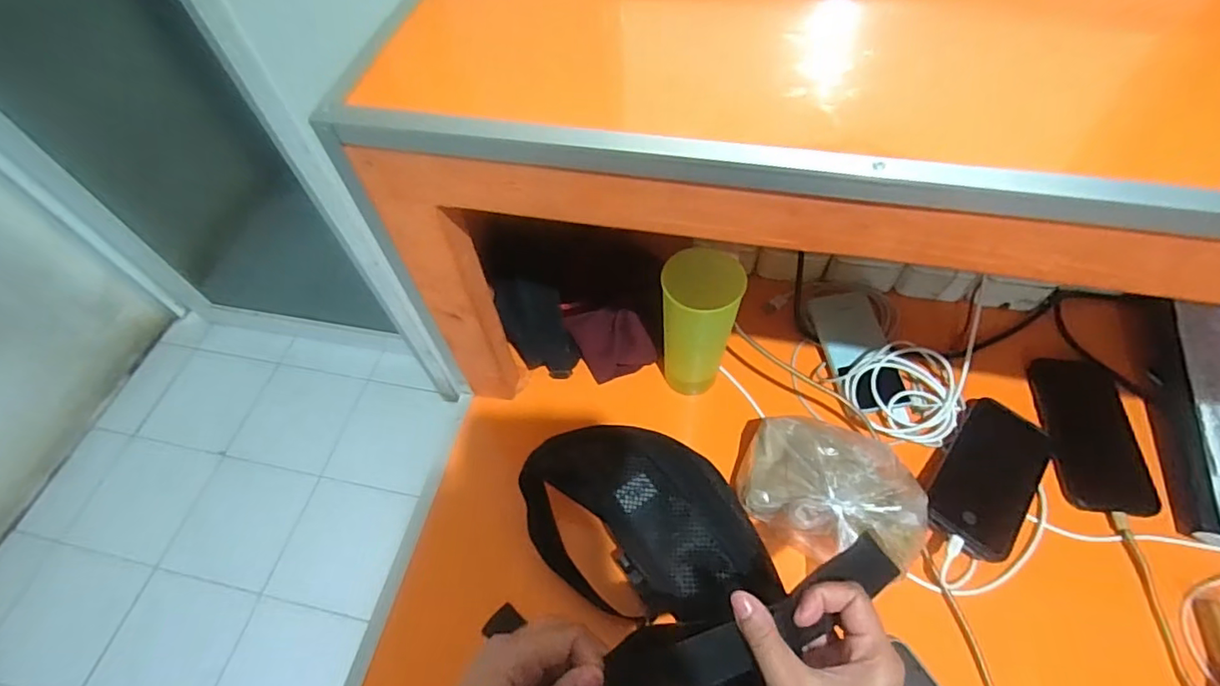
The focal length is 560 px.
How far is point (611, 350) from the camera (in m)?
0.600
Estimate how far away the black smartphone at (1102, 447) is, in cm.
56.1
